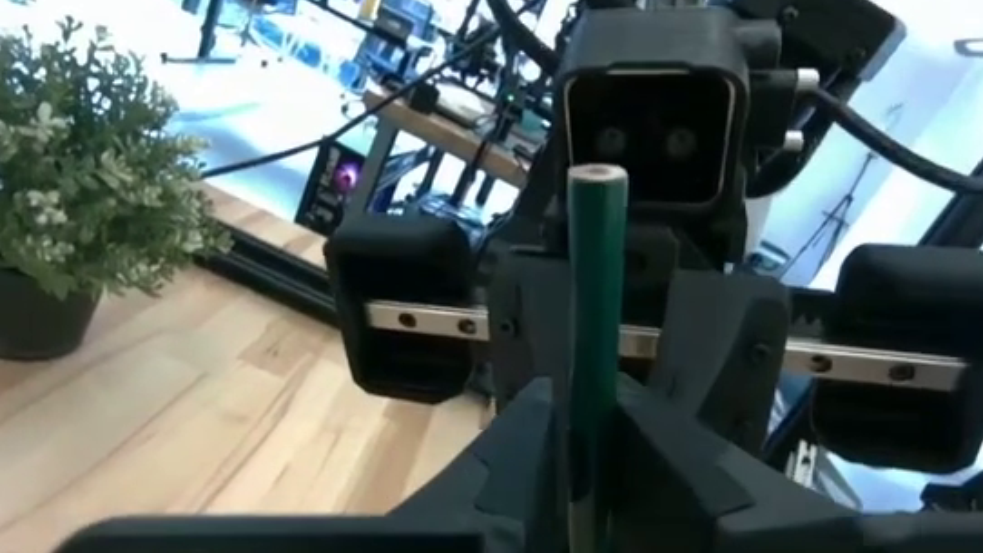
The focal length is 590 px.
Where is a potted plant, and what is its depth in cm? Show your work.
Position in the image: (73, 211)
Edges: (28, 30), (97, 301)
Span in the image = sqrt((97 - 28)^2 + (301 - 30)^2) = 280 px
Actual span: about 15.3 cm
Depth = focal length * actual span / span in the image = 590 * 15.3 / 280 = 32.2 cm
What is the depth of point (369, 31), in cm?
357.6
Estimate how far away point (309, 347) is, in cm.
56.2
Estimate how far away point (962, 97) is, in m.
3.708
